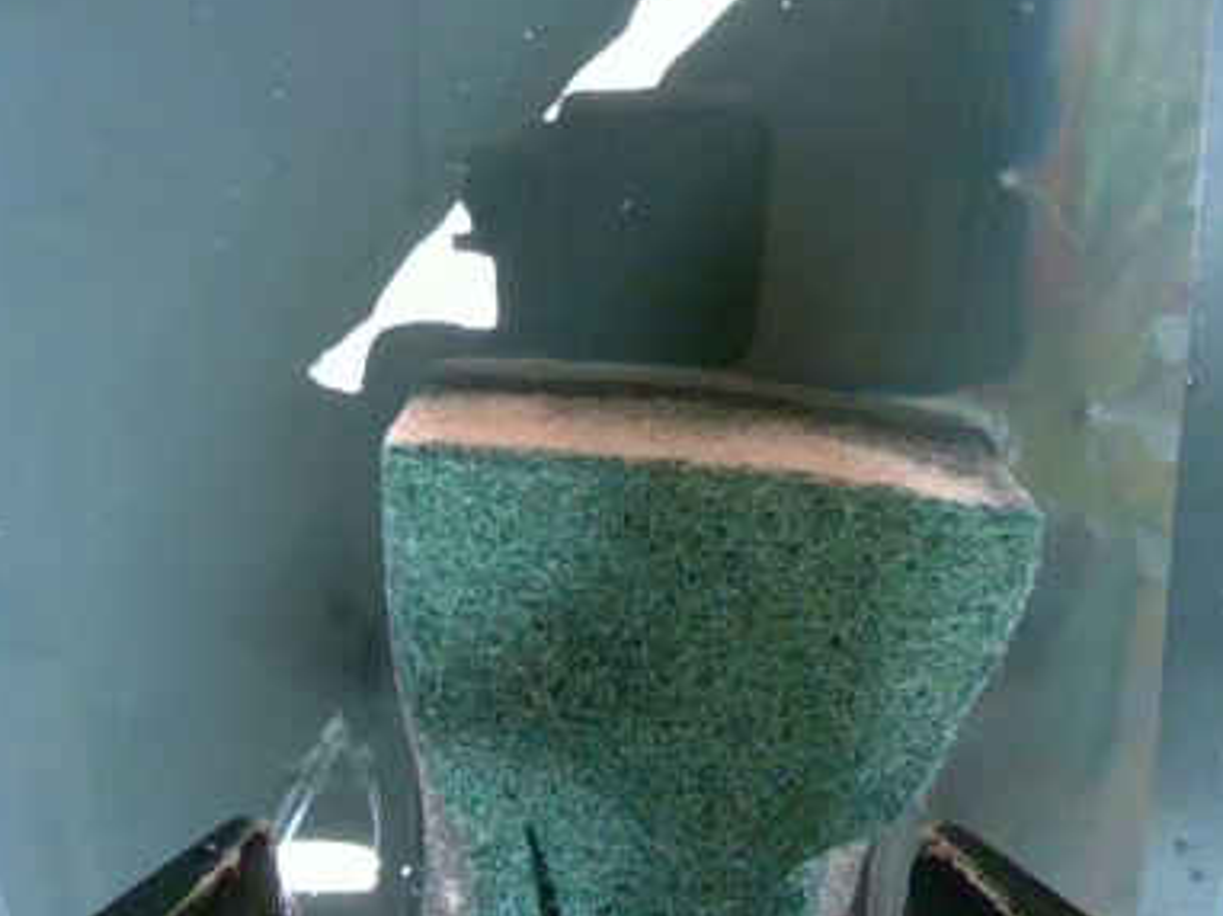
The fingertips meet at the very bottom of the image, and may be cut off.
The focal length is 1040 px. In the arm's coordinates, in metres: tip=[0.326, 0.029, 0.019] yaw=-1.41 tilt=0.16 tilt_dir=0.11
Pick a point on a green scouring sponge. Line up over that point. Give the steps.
Green scouring sponge: pixel (693, 693)
Going straight down, the gripper lands at: (587, 877)
Error right in the image ≈ 0.009 m
Error up in the image ≈ 0.022 m
Image right, in the arm's axes = (cos(yaw), sin(yaw)) = (cos(-1.41), sin(-1.41)) = (0.160, -0.987)
Image up, in the arm's axes = (-sin(yaw), cos(yaw)) = (0.987, 0.160)
Move = error right · image right + error up · image up = 0.009 · (0.160, -0.987) + 0.022 · (0.987, 0.160) = (0.023, -0.005) m
Goal = tip + move = (0.326, 0.029) + (0.023, -0.005) = (0.349, 0.024) m
Length of the move = √(0.023² + (-0.005)²) = 0.024 m
Already lined up (within 0.02 m)? 0.024 ≥ 0.02, so no
